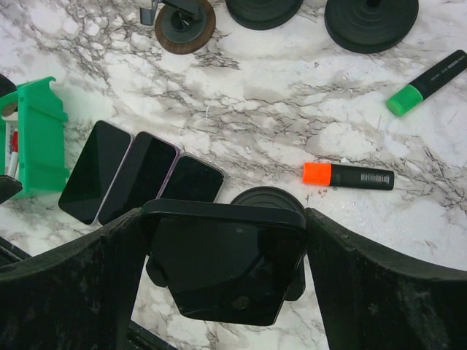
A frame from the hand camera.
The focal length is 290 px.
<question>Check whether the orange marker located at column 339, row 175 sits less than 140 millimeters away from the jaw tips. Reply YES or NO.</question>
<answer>NO</answer>
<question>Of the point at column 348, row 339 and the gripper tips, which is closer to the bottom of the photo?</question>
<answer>The point at column 348, row 339</answer>
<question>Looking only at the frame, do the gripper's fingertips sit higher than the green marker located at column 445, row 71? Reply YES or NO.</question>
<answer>NO</answer>
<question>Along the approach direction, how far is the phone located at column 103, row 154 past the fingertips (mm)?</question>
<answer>212 millimeters</answer>
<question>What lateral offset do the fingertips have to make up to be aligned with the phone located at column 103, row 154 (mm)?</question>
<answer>Left 186 millimeters</answer>
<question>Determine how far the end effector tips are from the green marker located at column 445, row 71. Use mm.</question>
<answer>347 millimeters</answer>
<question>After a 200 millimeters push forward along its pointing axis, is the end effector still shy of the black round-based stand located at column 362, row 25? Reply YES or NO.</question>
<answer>YES</answer>
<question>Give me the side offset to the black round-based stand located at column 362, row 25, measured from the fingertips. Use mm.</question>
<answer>Right 167 millimeters</answer>
